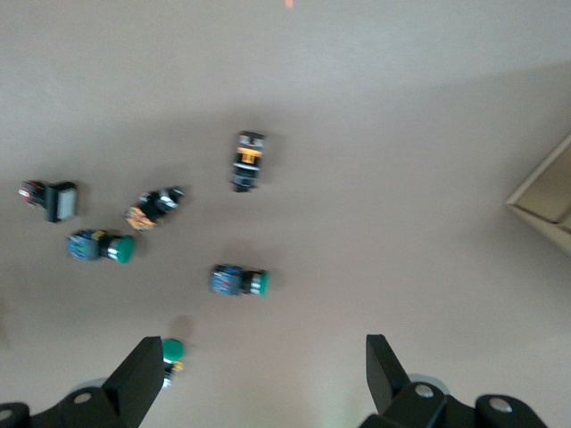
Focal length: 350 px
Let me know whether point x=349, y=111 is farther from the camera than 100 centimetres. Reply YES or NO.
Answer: NO
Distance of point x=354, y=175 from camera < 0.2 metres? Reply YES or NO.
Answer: NO
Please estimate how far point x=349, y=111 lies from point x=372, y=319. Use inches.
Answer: 12.5 inches
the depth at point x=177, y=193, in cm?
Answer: 45.3 centimetres
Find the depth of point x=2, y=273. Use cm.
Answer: 50.6 centimetres
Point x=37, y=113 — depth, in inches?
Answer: 17.0 inches
